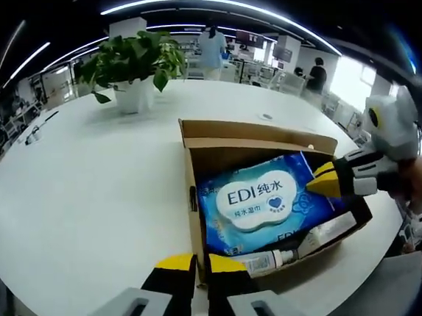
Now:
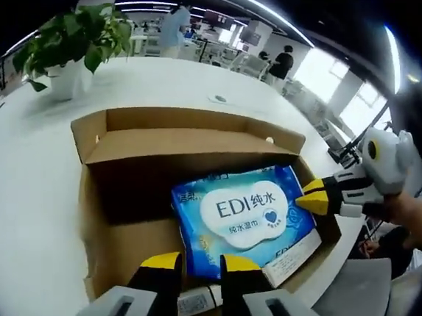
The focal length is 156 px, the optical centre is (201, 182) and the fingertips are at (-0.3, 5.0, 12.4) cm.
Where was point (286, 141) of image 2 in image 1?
[323, 145]
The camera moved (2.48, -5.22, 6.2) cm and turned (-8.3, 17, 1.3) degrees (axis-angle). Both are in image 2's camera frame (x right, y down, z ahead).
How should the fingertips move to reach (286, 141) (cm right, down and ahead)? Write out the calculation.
Match in image 1: (323, 145)
Lens distortion: too large to triangulate
Depth by eye ~ 24.6 cm
Right of the camera ~ 15.5 cm
Down from the camera ~ -7.6 cm
From the fingertips = (right, down, depth) - fingertips = (15.5, -7.6, 24.6) - (-0.3, 5.0, 12.4) = (15.8, -12.6, 12.2) cm
Is that point where the fingertips would close? no
